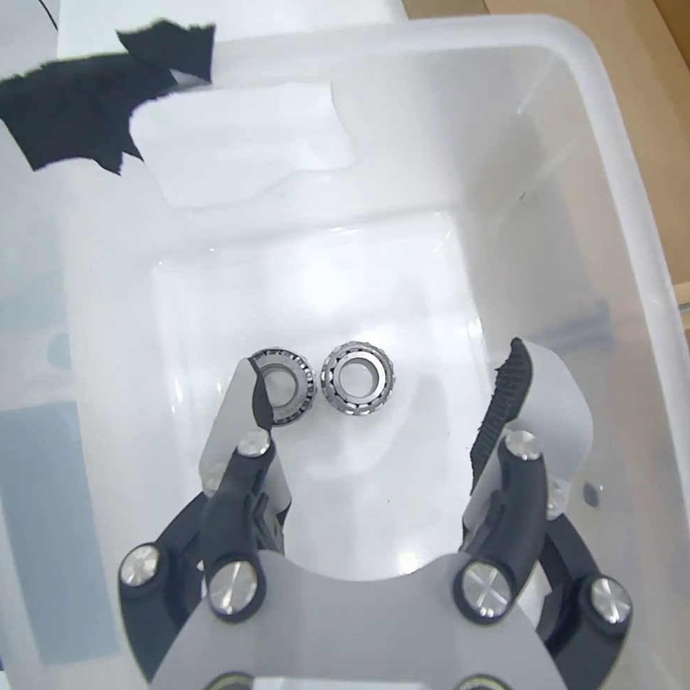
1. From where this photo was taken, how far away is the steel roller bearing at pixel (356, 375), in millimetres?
175 millimetres.
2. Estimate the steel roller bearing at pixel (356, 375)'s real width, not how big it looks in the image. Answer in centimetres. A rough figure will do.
4 centimetres.
